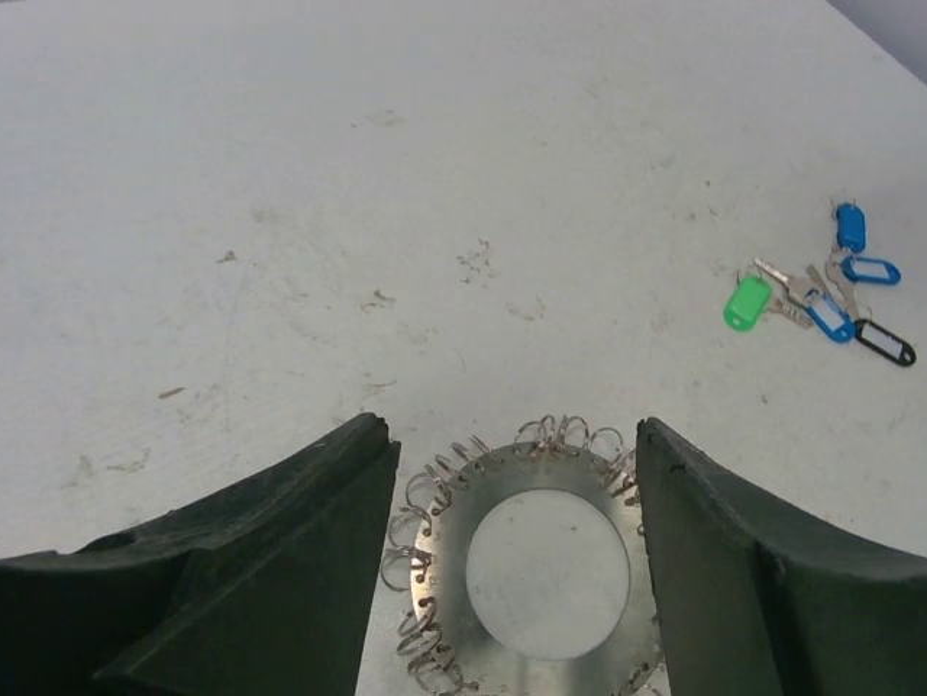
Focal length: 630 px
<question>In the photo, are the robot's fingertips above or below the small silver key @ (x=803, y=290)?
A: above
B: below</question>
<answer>B</answer>
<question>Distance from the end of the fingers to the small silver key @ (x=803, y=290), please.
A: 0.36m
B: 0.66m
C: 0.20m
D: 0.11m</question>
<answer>A</answer>
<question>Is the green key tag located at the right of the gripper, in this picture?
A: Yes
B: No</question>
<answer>A</answer>
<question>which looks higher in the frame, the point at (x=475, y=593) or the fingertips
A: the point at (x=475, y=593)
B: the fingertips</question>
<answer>B</answer>
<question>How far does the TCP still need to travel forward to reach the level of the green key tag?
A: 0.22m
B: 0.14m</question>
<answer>A</answer>
